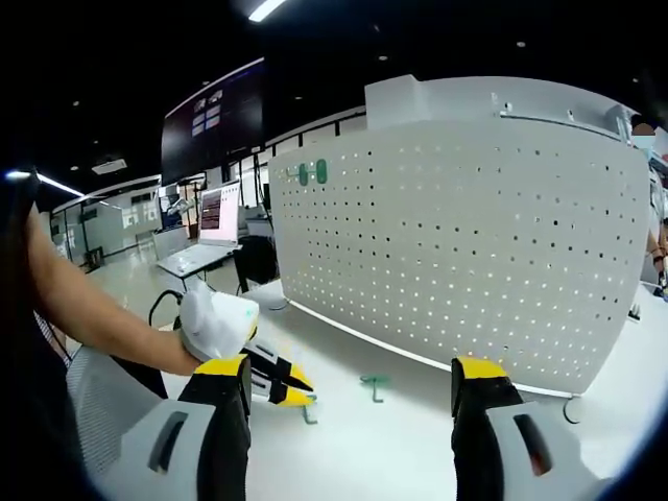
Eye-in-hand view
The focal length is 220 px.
the pale grey pegboard at 469,240 depth value - 9.6 in
point 213,308 depth value - 6.4 in
depth to point 236,186 - 27.2 in
point 502,314 distance to camera - 9.1 in
dist point 213,308 to the pale grey pegboard at 469,240 - 11.2 in
